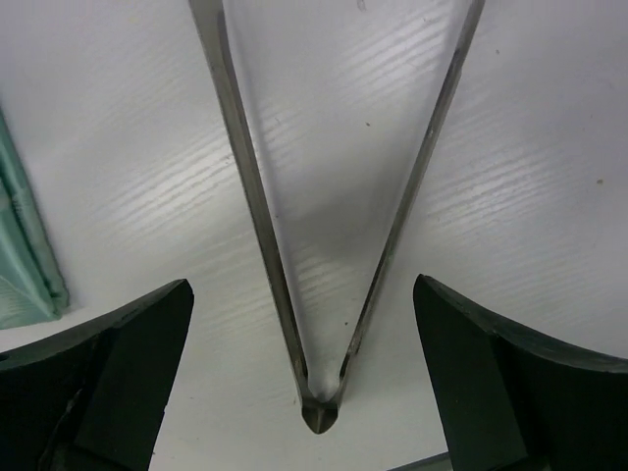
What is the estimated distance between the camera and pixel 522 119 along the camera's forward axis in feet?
0.571

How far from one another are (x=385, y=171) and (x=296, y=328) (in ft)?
0.319

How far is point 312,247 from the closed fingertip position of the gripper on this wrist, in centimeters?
5.5

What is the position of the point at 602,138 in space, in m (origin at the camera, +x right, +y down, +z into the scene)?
(0.129, -0.045, 0.172)

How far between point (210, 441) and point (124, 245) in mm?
133

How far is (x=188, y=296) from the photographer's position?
0.482ft

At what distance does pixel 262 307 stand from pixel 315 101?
4.38 inches

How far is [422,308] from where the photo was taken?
0.464 ft

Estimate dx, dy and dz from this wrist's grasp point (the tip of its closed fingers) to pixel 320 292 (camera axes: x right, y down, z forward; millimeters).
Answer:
(8, 10, 59)

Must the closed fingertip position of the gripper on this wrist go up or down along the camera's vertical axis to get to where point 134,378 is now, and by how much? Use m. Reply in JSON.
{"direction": "down", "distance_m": 0.018}

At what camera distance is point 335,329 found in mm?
212

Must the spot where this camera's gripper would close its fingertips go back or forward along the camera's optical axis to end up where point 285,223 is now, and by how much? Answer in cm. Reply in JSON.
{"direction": "forward", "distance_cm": 5.1}

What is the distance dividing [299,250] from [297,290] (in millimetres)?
23

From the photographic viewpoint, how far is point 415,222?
0.192m

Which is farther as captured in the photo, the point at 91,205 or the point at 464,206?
the point at 91,205

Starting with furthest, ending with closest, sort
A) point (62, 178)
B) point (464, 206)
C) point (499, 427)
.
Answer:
1. point (62, 178)
2. point (464, 206)
3. point (499, 427)

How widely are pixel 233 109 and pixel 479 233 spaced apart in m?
0.135

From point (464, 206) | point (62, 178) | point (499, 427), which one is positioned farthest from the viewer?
point (62, 178)

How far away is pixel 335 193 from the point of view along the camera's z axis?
0.634 ft

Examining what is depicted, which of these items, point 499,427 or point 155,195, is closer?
point 499,427

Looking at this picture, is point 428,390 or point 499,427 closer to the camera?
point 499,427

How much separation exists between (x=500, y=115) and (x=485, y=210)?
44mm

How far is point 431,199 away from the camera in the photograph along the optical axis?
188mm

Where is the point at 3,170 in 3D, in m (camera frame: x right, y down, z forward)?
(-0.165, -0.036, 0.203)

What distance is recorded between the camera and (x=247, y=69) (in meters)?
0.182

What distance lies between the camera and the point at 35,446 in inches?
2.69

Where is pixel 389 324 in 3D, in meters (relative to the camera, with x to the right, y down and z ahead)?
(0.039, 0.046, 0.208)
